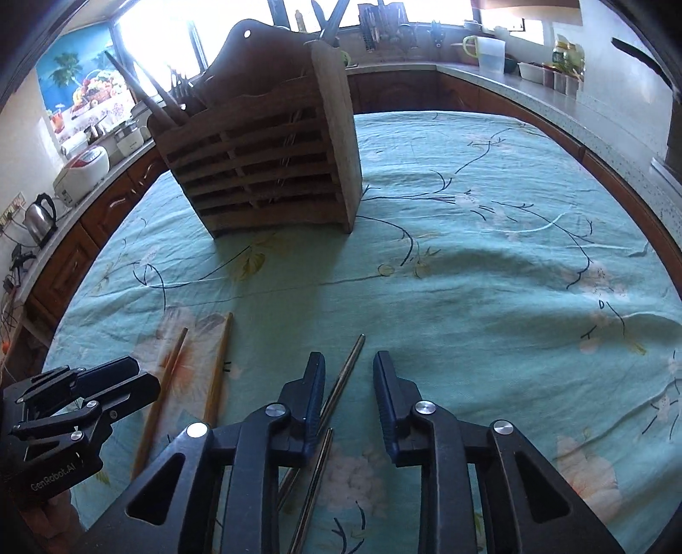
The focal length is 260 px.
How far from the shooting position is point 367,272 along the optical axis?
0.15 meters

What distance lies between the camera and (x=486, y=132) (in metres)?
0.27

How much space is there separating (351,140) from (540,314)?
0.16 meters

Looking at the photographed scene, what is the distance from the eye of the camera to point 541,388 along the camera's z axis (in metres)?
0.09

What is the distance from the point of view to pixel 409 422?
0.07 meters

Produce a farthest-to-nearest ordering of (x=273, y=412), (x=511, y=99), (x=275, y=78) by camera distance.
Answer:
(x=511, y=99) > (x=275, y=78) > (x=273, y=412)

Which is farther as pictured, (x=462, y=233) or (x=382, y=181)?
(x=382, y=181)

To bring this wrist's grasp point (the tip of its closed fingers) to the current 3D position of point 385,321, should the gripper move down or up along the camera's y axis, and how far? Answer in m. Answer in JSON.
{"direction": "up", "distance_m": 0.021}

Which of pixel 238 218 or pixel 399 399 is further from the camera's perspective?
pixel 238 218

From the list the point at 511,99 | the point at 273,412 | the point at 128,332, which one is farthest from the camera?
the point at 511,99

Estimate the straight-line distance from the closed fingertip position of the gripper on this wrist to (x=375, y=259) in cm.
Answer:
6.5

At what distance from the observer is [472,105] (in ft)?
1.84

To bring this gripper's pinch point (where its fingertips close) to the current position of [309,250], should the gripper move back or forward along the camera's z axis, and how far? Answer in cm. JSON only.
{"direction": "forward", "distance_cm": 4.3}

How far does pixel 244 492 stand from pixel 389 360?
0.257 feet

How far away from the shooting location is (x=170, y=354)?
0.452 feet

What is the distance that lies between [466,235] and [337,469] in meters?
0.15

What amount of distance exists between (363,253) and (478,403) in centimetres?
10.9

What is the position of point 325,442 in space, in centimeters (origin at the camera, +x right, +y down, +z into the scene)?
(-0.9, 6.5, 9.9)

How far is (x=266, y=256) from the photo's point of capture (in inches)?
6.93

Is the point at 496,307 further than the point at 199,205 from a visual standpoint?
No

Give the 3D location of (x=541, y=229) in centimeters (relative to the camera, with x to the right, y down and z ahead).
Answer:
(14.5, -4.6, 15.0)

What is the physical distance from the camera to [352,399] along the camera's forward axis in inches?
4.34

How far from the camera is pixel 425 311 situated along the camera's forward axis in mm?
131

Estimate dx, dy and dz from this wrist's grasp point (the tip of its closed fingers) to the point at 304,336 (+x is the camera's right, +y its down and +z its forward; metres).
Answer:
(-0.023, -0.013, 0.005)

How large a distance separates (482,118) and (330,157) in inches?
13.24

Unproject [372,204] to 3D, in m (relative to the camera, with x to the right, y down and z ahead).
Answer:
(0.020, -0.067, 0.193)

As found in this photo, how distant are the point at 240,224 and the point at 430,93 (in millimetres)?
1136
